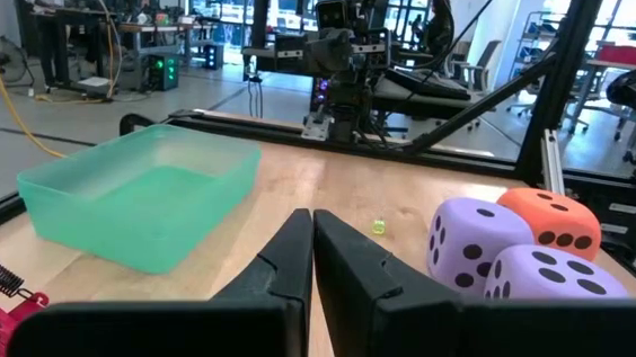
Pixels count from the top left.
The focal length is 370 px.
Prompt: Looking through the wrist camera, on which side of the gripper would you not find the purple die seen at x=539, y=271: left or right?
a: right b: left
Response: b: left

Prompt: For 'the gripper does not have the purple die seen at x=539, y=271 on its ___ side' to be inaccurate in the camera view, which word goes in the blank, right or left?
a: right b: left
Response: a: right

